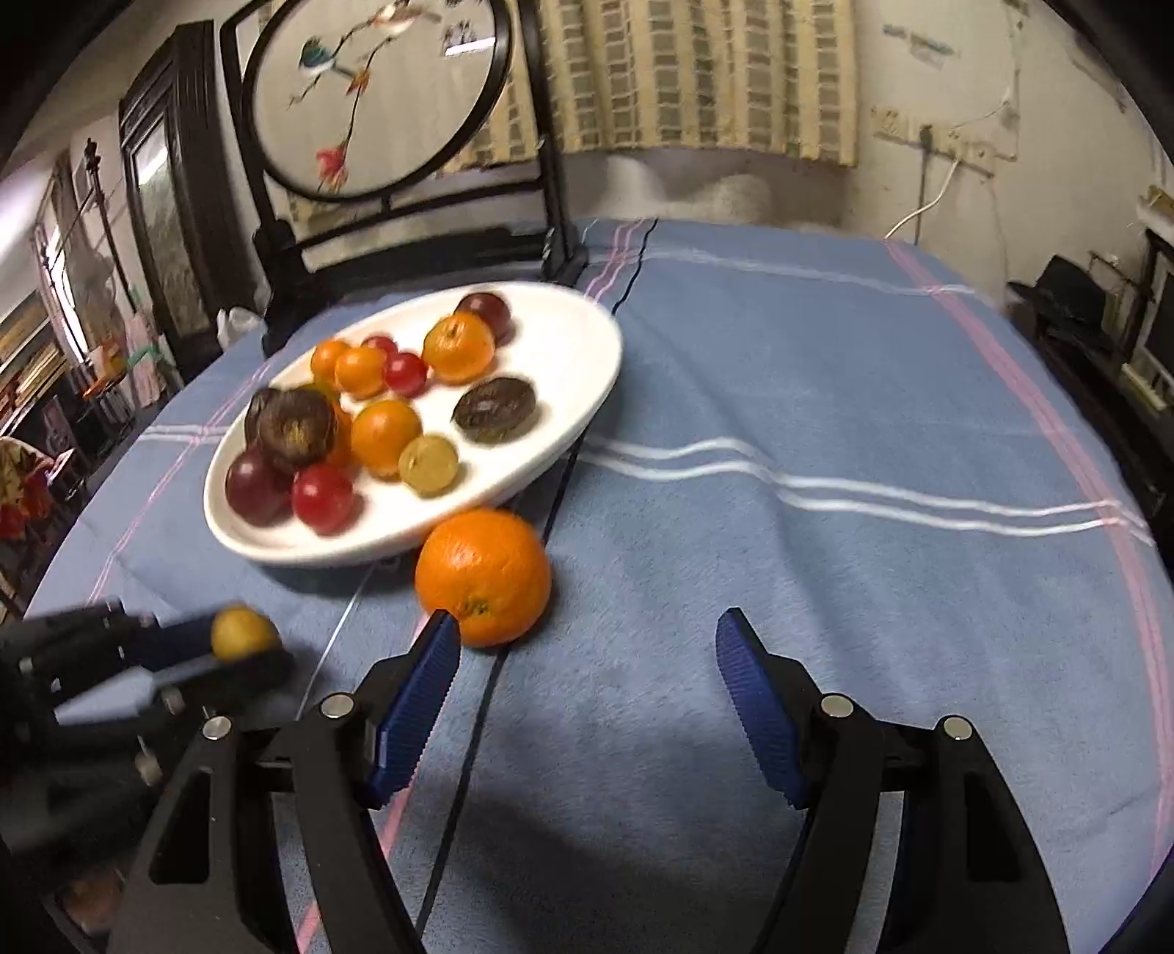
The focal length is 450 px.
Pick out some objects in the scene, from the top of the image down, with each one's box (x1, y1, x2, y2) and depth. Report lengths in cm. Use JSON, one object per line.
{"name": "white oval plate", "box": [204, 282, 622, 567], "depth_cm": 25.5}
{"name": "dark purple grape", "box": [454, 291, 511, 341], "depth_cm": 26.8}
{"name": "orange fruit", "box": [421, 312, 495, 384], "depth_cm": 24.3}
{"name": "orange fruit", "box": [310, 339, 351, 387], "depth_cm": 26.3}
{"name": "orange fruit", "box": [335, 346, 387, 400], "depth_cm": 25.3}
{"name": "red cherry tomato", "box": [384, 352, 429, 398], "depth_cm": 24.7}
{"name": "dark brown wrinkled fruit", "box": [453, 376, 536, 444], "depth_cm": 20.4}
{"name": "dark brown wrinkled fruit", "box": [244, 387, 281, 445], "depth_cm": 21.7}
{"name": "dark brown wrinkled fruit", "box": [258, 388, 338, 473], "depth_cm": 17.3}
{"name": "orange fruit", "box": [351, 399, 423, 479], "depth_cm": 18.8}
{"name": "orange fruit", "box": [324, 401, 353, 468], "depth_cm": 20.0}
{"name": "dark purple grape", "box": [225, 446, 293, 526], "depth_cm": 17.7}
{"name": "red cherry tomato", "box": [291, 463, 356, 536], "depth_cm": 17.3}
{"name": "orange fruit", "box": [415, 509, 552, 647], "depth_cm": 13.0}

